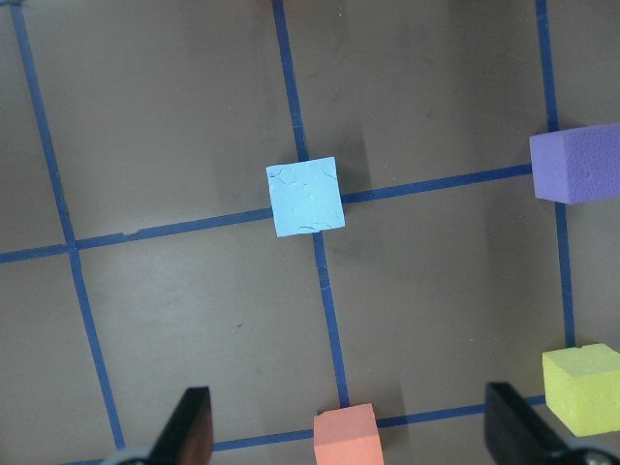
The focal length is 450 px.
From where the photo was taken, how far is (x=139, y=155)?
0.437m

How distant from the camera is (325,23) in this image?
415 millimetres

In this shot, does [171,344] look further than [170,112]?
Yes

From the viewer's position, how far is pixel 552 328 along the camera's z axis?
45.7 centimetres

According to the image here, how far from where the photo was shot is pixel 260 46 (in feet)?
1.375

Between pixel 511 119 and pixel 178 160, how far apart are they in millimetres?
320

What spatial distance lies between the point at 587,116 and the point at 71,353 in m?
0.565

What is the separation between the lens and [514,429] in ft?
0.404

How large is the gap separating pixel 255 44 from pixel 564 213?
1.109 ft

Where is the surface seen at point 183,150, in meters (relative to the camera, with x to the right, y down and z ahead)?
(-0.124, -0.079, 0.435)

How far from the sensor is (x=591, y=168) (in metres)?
0.371

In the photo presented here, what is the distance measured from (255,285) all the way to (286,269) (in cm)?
3.5

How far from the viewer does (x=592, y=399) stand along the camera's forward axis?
0.406m

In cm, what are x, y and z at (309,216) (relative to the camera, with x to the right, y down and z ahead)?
(-0.2, -1.4, 38.4)

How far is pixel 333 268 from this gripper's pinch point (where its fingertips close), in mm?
292

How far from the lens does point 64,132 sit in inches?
17.09

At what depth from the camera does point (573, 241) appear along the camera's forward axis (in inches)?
17.45

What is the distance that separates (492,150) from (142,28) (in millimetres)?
348

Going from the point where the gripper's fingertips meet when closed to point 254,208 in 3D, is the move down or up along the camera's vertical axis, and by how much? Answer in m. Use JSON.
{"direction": "up", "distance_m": 0.081}

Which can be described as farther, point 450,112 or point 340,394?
point 340,394

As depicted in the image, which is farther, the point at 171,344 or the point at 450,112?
the point at 171,344

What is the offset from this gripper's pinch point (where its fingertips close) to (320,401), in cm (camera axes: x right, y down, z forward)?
(-0.3, 12.0, 31.4)

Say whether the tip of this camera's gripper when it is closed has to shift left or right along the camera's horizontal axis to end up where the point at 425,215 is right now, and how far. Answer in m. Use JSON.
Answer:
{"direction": "right", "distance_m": 0.100}

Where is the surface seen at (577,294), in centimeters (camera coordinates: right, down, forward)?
(26.7, 6.2, 45.1)

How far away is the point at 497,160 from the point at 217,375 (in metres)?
0.354
